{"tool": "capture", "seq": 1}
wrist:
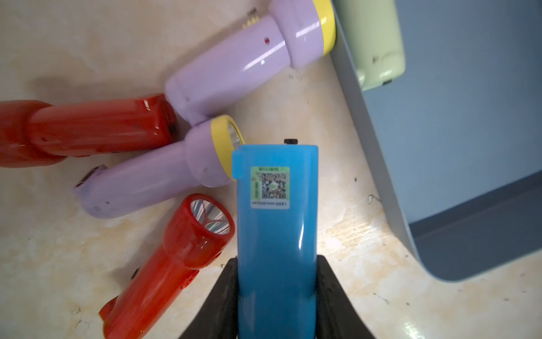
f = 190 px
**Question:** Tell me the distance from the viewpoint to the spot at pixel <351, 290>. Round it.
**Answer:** About 17 cm

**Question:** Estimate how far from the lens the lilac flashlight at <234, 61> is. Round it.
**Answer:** About 12 cm

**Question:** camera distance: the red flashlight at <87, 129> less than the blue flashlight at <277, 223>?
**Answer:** No

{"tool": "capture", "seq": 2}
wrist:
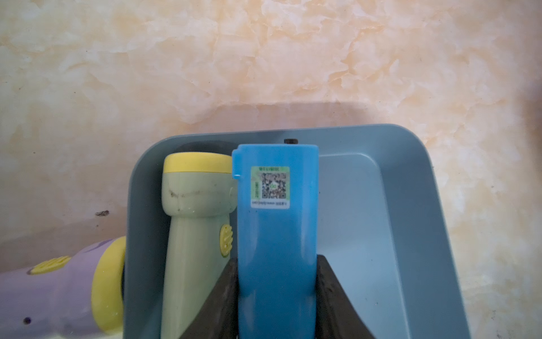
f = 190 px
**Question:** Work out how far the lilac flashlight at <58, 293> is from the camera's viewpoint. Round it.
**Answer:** About 9 cm

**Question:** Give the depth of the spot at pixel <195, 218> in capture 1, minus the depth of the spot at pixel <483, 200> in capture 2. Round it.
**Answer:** -4 cm

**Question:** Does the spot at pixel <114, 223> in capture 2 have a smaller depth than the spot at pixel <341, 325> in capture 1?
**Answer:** No

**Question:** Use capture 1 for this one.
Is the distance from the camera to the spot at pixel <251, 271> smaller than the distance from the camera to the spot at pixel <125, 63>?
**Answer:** Yes

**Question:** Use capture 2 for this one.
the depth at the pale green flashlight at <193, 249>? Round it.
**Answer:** About 10 cm

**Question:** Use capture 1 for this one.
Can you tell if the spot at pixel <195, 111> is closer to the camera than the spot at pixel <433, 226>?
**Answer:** Yes

